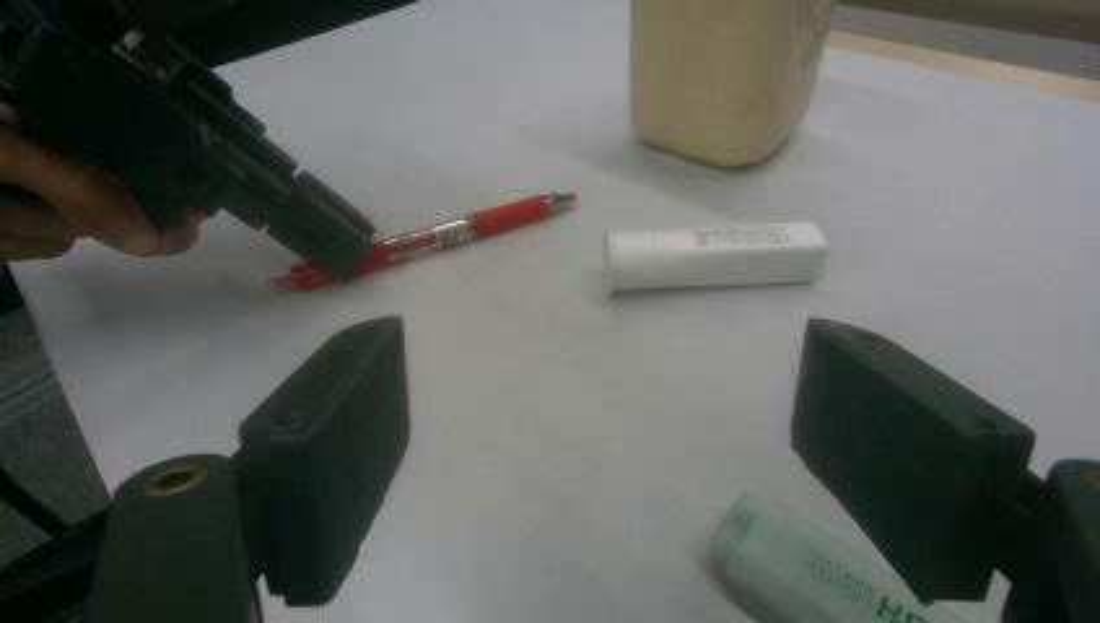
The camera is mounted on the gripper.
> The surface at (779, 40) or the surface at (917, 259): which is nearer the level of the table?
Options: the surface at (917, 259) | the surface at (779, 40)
the surface at (917, 259)
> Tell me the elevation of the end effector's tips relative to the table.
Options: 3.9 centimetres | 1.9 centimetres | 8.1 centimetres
8.1 centimetres
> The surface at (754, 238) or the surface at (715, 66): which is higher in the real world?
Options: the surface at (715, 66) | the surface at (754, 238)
the surface at (715, 66)
